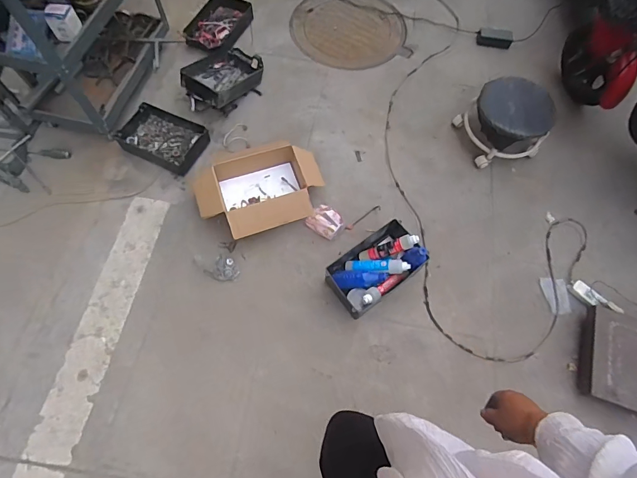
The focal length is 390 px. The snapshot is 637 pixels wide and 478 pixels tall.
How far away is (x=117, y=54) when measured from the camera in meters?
1.845

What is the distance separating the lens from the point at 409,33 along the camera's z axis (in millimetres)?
2051

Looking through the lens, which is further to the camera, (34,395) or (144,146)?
(144,146)

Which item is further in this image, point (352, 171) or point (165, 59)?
point (165, 59)

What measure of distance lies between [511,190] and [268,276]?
1091 mm

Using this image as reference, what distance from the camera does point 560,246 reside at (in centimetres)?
155.9

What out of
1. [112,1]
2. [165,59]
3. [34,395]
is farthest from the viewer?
[165,59]

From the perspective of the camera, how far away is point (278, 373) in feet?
4.445

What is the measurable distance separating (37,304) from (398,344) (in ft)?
4.250

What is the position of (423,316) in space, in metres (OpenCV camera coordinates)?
(0.382, 0.280, 1.440)

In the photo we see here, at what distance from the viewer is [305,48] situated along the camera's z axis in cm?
198.8

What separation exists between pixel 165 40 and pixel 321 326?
5.241 ft

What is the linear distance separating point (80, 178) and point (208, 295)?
0.786 metres

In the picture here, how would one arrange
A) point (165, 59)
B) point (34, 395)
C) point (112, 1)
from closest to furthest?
point (34, 395), point (112, 1), point (165, 59)

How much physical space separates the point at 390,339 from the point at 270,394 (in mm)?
451

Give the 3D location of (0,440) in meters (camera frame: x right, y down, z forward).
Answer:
(-0.976, 0.618, 1.260)

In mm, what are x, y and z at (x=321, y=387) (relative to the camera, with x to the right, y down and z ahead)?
(10, 496, 1340)

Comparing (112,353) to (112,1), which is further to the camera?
(112,1)

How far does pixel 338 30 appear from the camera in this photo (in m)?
2.042

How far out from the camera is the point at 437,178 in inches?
67.79

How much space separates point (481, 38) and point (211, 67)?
4.687ft

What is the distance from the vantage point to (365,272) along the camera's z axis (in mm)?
1379

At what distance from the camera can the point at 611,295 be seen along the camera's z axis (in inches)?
56.97
